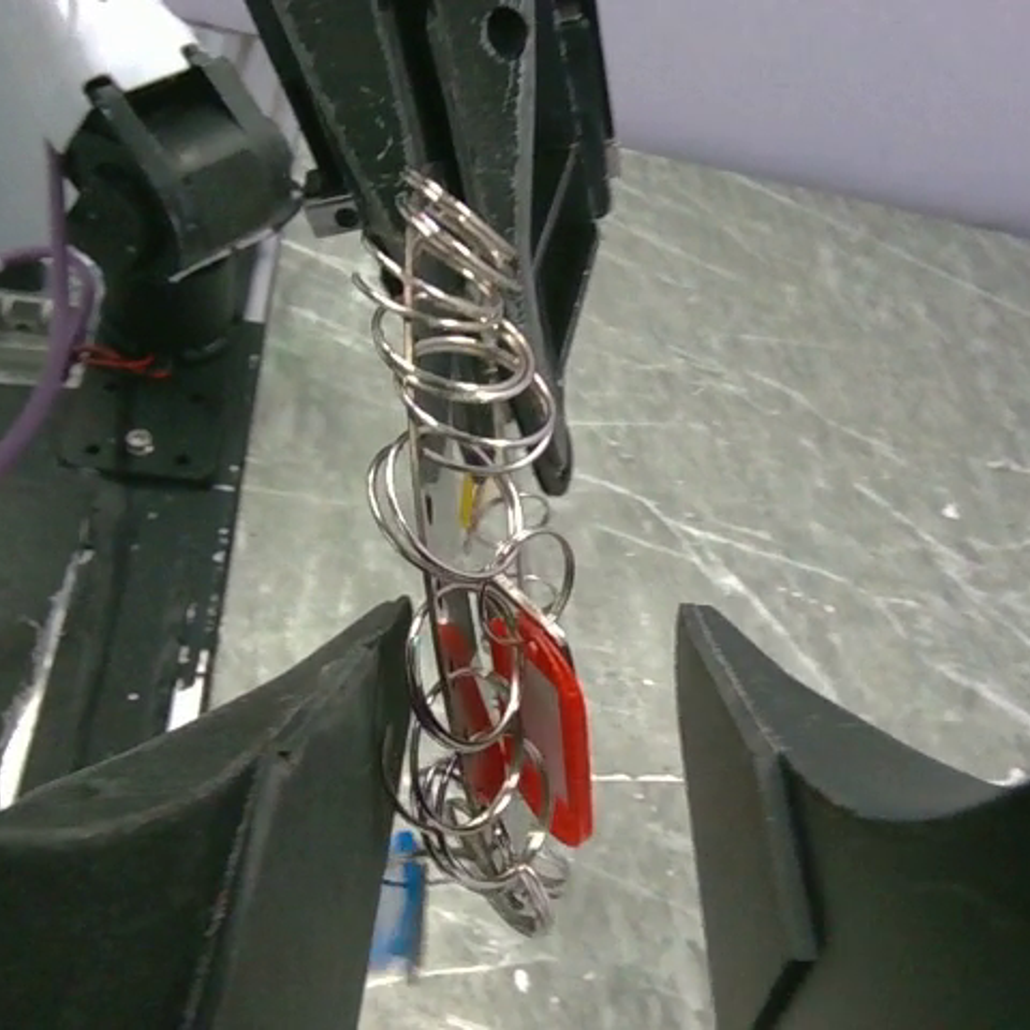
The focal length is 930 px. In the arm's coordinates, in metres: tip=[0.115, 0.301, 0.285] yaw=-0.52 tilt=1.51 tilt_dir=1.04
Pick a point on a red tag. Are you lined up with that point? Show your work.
Red tag: at (556, 730)
Going straight down, the gripper lands at: (369, 961)
Gap right in the image ≈ 0.001 m
Gap up in the image ≈ -0.019 m, after correcting for the viewing angle (in raw pixels, the point is above the landing spot)
Image right, in the arm's axes = (cos(yaw), sin(yaw)) = (cos(-0.52), sin(-0.52)) = (0.868, -0.497)
Image up, in the arm's axes = (-sin(yaw), cos(yaw)) = (0.497, 0.868)
Move = gap right × image right + gap up × image up = 0.001 × (0.868, -0.497) + (-0.019) × (0.497, 0.868) = (-0.009, -0.017) m
Target = tip + move = (0.115, 0.301) + (-0.009, -0.017) = (0.106, 0.284) m
Length of the move = √((-0.009)² + (-0.017)²) = 0.019 m
Lined up (within 0.02 m)? 0.019 < 0.02, so yes
